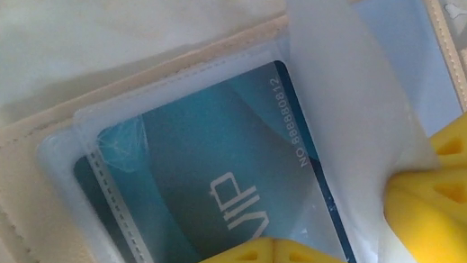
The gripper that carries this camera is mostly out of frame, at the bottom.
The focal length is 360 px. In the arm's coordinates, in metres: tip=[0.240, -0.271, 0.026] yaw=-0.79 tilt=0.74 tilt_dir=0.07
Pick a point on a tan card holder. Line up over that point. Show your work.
Tan card holder: pixel (37, 207)
Spot straight below the gripper: (250, 246)
Error right in the picture: about -0.055 m
Error up in the picture: about 0.015 m
Picture right, in the arm's axes = (cos(yaw), sin(yaw)) = (cos(-0.79), sin(-0.79)) = (0.704, -0.710)
Picture up, in the arm's axes = (-sin(yaw), cos(yaw)) = (0.710, 0.704)
Move = error right * picture right + error up * picture up = -0.055 * (0.704, -0.710) + 0.015 * (0.710, 0.704) = (-0.028, 0.050) m
Goal = tip + move = (0.240, -0.271) + (-0.028, 0.050) = (0.212, -0.221) m
Length of the move = sqrt((-0.028)^2 + 0.050^2) = 0.057 m
Lined up before the move (within 0.02 m)? 0.057 >= 0.02, so no
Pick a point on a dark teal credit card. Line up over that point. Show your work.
Dark teal credit card: pixel (213, 178)
Spot straight below the gripper: (250, 246)
Error right in the picture: about -0.015 m
Error up in the picture: about 0.020 m
Picture right, in the arm's axes = (cos(yaw), sin(yaw)) = (cos(-0.79), sin(-0.79)) = (0.704, -0.710)
Picture up, in the arm's axes = (-sin(yaw), cos(yaw)) = (0.710, 0.704)
Move = error right * picture right + error up * picture up = -0.015 * (0.704, -0.710) + 0.020 * (0.710, 0.704) = (0.004, 0.025) m
Goal = tip + move = (0.240, -0.271) + (0.004, 0.025) = (0.244, -0.246) m
Length of the move = sqrt(0.004^2 + 0.025^2) = 0.025 m
Lined up before the move (within 0.02 m)? 0.025 >= 0.02, so no
